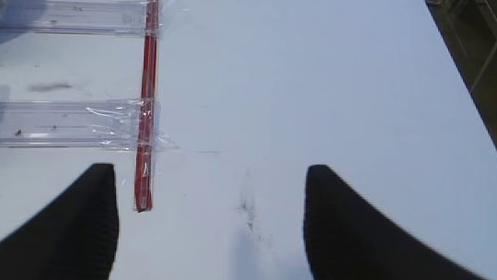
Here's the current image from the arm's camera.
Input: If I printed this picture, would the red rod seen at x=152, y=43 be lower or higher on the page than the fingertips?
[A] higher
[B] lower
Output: A
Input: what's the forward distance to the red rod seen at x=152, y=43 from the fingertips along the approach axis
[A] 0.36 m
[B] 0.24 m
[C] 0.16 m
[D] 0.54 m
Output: B
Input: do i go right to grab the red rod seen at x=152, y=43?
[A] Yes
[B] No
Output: B
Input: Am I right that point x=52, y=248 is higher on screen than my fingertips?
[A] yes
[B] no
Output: B
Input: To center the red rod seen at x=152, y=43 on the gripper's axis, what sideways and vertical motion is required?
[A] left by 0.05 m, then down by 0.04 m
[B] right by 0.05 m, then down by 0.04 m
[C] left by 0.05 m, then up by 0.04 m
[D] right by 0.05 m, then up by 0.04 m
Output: A
